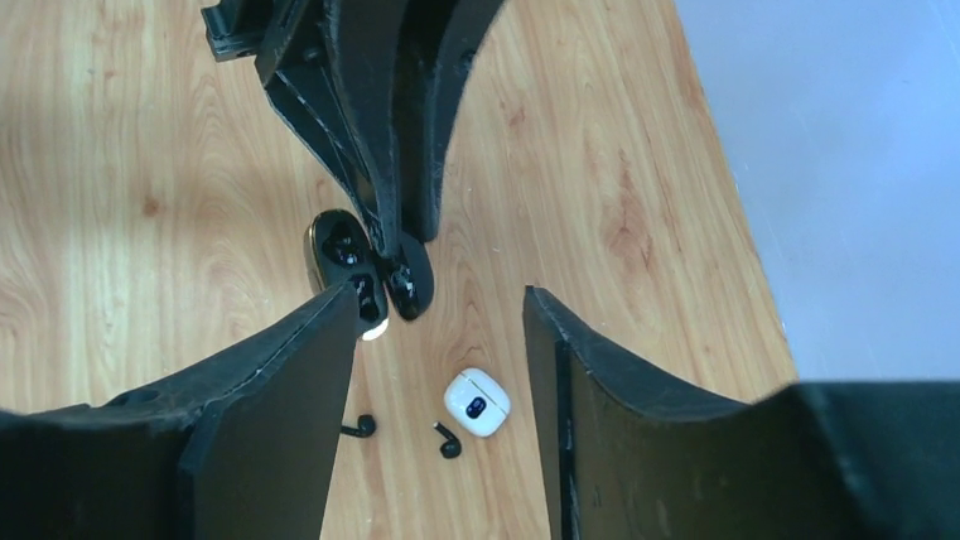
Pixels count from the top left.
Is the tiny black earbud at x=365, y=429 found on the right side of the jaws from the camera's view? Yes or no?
No
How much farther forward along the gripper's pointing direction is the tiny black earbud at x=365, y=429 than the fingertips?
Roughly 7.7 cm
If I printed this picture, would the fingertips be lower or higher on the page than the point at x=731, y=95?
Lower
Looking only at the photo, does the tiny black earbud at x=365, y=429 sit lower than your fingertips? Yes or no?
Yes
